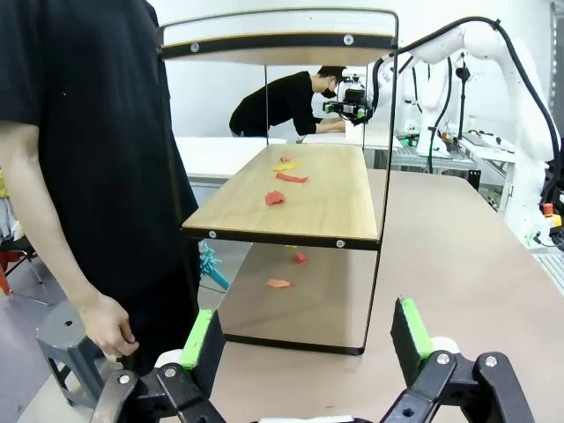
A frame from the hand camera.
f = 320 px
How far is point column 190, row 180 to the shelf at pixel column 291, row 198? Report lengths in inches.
30.2
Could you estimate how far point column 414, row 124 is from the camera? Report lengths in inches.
94.7
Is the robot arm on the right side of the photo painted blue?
No, it is white.
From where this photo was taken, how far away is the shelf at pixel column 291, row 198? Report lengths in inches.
15.1
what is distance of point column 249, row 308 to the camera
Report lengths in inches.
17.2
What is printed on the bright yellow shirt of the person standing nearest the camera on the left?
The shirt of the person standing nearest on the left is black, not bright yellow.
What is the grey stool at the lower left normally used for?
Sitting on
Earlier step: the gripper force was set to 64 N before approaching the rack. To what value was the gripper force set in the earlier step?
The gripper force was set to 64 N.
